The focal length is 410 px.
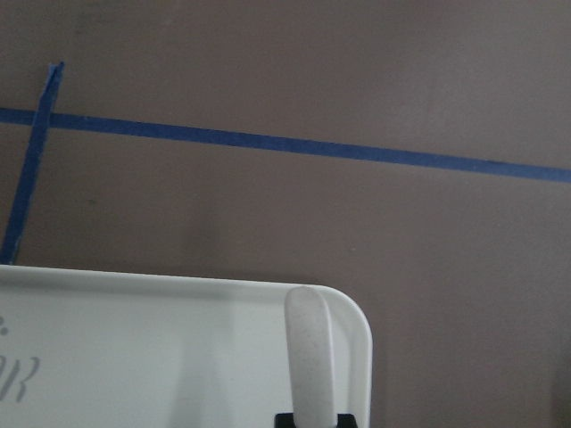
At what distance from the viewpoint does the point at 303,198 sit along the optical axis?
0.890 feet

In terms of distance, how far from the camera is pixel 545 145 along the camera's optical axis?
0.299 metres

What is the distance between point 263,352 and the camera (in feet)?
0.802

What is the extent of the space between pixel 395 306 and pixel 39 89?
268 millimetres

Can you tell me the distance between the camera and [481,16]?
31.9cm

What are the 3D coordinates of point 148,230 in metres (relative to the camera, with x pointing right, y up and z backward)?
(-0.084, -0.009, -0.255)

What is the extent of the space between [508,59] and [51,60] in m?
0.326

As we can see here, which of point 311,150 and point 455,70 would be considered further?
point 455,70

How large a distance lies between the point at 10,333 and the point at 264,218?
15.8 centimetres

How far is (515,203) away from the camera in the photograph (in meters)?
0.287

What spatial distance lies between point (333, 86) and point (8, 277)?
23.6 centimetres

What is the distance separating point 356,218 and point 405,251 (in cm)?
3.8

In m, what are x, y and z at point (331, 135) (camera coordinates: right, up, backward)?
(0.031, 0.055, -0.283)

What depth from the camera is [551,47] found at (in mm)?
320

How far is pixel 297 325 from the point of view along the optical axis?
162mm

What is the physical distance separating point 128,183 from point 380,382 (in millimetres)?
198

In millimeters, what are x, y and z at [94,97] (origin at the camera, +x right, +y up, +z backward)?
(-125, 78, -271)

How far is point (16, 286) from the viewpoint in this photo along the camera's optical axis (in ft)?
0.777

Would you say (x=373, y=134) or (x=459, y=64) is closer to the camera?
(x=373, y=134)

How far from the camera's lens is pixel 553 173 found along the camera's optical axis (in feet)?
0.968

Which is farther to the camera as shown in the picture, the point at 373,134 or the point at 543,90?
the point at 543,90

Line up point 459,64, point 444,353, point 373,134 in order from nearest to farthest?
point 444,353, point 373,134, point 459,64

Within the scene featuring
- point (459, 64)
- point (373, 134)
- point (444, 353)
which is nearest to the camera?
point (444, 353)
